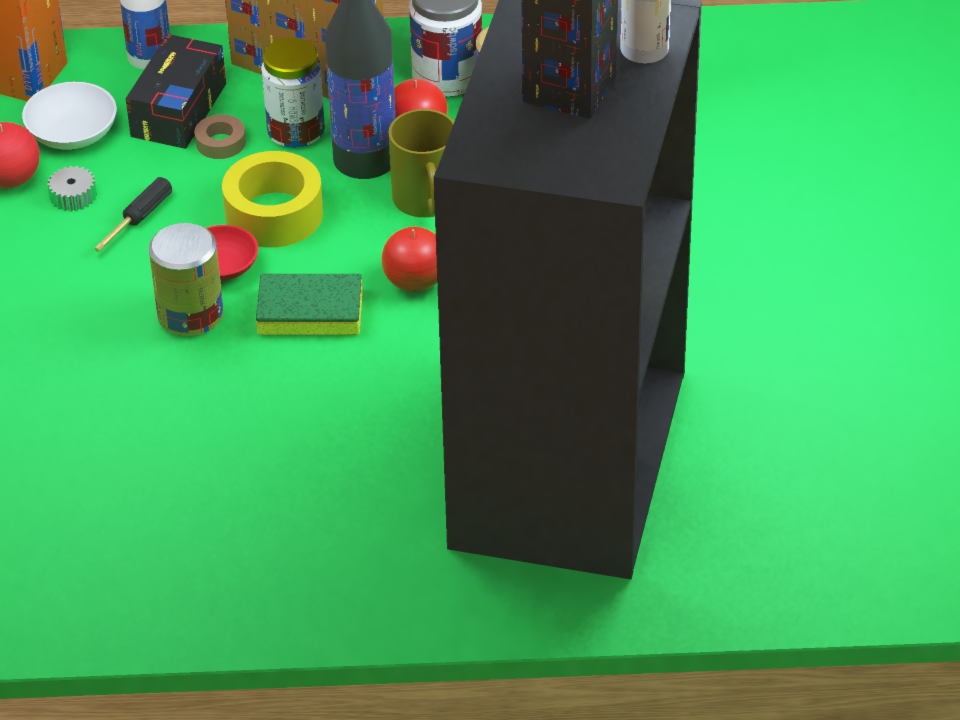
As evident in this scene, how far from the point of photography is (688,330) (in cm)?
329.5

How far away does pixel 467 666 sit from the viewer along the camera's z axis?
2969 mm

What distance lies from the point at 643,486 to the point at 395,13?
2214 millimetres

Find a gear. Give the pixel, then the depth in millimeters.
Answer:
[72,188], 3445 millimeters

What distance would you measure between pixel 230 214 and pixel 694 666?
805 millimetres

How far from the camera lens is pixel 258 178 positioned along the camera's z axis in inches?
135.69

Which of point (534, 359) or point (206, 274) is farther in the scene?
point (206, 274)

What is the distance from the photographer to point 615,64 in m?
2.79

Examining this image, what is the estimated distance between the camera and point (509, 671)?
2.98m

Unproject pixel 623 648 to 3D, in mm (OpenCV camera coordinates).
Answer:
(144, 289, 2975)

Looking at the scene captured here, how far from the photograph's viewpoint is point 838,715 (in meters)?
4.07

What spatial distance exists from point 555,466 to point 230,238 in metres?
0.63

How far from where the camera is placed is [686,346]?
3.28m

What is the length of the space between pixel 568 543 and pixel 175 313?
54.8 centimetres

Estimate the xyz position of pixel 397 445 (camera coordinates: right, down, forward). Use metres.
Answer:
(-0.088, 0.091, 3.178)

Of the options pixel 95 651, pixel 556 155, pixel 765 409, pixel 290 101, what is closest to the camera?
pixel 556 155

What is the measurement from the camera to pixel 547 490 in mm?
2973
